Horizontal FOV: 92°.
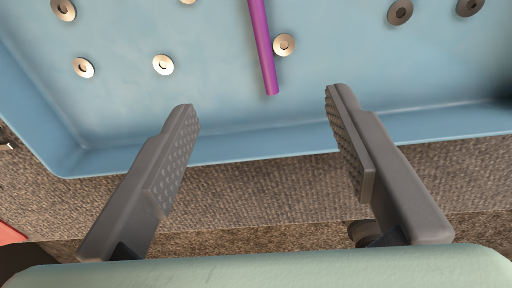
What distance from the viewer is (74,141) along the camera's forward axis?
36.3 centimetres

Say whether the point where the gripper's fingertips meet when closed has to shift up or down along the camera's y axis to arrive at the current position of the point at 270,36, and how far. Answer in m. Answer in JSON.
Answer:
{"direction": "up", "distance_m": 0.096}

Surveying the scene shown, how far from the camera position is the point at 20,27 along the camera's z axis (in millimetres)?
276

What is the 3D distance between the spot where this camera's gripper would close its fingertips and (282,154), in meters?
0.168

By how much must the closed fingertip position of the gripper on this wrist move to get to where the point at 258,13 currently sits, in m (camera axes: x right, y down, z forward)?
(0.001, -0.107, 0.112)

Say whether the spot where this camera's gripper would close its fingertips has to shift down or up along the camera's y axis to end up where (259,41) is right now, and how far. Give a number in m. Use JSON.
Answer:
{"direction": "up", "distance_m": 0.086}

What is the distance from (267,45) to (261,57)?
1.4 cm

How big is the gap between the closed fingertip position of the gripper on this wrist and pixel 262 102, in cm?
19.2

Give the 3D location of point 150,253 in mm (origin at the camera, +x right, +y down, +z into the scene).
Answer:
(-867, 899, 2046)

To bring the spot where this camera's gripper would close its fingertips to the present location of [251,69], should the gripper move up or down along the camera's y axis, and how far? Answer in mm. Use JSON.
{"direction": "up", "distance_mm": 67}

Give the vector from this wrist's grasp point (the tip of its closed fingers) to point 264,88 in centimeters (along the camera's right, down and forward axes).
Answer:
(0.9, -4.8, 17.7)

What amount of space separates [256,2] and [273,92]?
9.6cm

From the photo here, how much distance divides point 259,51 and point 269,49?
11 millimetres

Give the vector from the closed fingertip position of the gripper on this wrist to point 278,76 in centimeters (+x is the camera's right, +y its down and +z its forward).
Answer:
(2.5, -6.0, 16.7)

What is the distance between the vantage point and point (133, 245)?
76 mm

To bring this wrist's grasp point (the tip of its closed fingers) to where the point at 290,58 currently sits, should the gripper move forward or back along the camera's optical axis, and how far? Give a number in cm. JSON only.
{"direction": "forward", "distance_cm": 15.3}

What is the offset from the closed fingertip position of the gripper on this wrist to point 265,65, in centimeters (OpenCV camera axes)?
(0.9, -6.6, 14.3)

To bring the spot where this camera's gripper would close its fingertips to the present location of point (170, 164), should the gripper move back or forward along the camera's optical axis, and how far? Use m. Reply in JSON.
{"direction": "back", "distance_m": 0.035}

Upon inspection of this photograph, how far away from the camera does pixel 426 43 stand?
0.891ft

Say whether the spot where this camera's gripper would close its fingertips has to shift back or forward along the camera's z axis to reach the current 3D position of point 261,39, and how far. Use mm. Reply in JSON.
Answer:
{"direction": "forward", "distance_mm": 126}
